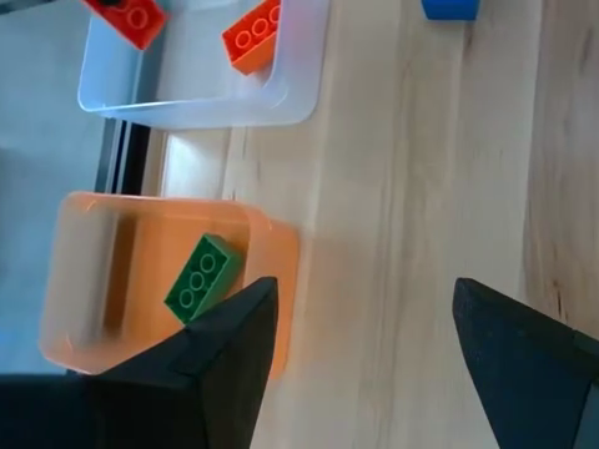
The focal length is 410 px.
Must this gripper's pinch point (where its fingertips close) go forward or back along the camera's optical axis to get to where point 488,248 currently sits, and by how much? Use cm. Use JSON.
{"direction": "forward", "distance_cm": 11.6}

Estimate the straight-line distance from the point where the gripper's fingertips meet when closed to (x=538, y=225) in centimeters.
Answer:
15.4

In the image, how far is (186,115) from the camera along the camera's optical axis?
0.308 m

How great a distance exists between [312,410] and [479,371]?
203 mm

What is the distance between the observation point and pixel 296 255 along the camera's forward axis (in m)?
0.285

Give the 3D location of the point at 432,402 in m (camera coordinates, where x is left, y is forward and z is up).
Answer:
(-0.078, 0.230, -0.105)

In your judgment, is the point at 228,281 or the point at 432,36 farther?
the point at 228,281

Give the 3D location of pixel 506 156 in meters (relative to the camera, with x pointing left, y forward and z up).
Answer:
(-0.120, 0.224, 0.040)

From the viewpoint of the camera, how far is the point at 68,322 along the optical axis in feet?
1.095

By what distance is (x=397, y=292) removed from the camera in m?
0.248

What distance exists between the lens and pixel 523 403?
0.072 meters

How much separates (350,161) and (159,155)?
0.608 ft

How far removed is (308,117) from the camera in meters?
0.296

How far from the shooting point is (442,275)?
235 mm

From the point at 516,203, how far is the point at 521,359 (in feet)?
0.563

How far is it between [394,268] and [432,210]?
1.70 inches

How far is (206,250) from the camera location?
307mm

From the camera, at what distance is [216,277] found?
300mm

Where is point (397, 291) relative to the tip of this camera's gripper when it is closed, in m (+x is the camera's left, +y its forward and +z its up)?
(-0.041, 0.140, -0.022)

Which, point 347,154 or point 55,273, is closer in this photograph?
point 347,154

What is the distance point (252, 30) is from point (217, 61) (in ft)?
0.172

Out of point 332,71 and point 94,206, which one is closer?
point 332,71

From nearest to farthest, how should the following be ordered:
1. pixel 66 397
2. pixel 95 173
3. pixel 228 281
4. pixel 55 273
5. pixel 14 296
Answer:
pixel 66 397 < pixel 228 281 < pixel 55 273 < pixel 95 173 < pixel 14 296

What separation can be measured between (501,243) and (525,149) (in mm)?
56

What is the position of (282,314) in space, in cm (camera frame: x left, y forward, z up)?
(1.0, 26.9, -6.0)

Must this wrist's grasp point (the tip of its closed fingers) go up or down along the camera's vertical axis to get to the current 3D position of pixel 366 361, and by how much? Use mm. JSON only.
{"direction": "down", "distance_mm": 67}

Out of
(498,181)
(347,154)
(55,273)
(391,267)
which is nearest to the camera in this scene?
(498,181)
